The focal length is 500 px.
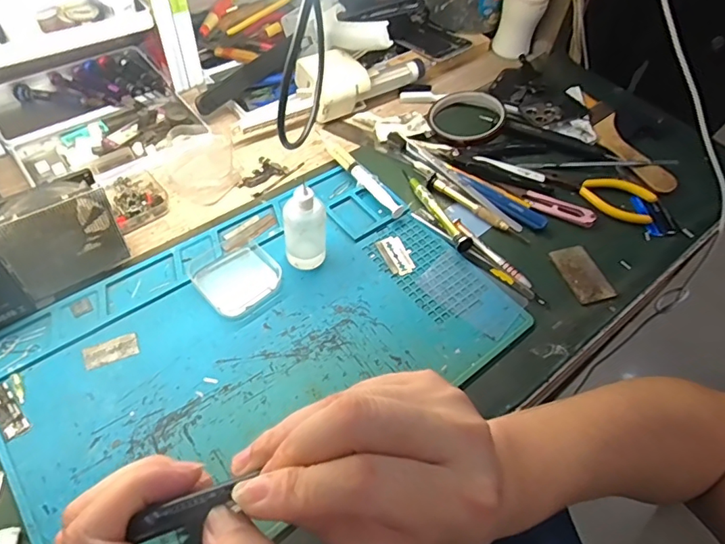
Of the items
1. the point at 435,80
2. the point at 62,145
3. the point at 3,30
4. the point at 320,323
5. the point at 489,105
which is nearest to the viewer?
the point at 320,323

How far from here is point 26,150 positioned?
0.51 metres

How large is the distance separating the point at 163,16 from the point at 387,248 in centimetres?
33.6

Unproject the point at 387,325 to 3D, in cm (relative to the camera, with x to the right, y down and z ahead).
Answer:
(2.1, 4.4, 41.3)

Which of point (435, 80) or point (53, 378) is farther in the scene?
point (435, 80)

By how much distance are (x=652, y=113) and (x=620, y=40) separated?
0.41 metres

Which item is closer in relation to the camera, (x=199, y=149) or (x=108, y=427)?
(x=108, y=427)

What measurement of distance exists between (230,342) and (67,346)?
122mm

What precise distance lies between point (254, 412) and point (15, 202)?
22.7cm

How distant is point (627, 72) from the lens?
97.6 cm

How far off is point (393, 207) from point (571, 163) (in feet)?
0.70

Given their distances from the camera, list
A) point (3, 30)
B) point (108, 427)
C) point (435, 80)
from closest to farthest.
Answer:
point (108, 427) → point (3, 30) → point (435, 80)

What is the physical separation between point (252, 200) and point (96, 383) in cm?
21.4

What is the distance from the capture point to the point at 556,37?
658 mm

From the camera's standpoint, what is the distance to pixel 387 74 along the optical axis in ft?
1.89

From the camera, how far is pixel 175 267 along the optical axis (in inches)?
16.96

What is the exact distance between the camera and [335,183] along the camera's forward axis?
1.672 ft

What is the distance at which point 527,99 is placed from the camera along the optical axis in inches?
23.70

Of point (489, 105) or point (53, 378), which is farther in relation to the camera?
point (489, 105)

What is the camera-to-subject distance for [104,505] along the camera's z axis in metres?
0.17

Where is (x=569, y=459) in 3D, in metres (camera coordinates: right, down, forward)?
(0.110, 0.100, 0.269)

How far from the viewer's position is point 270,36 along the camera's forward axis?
0.63m

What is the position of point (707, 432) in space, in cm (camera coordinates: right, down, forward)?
(21.4, 10.0, 31.2)
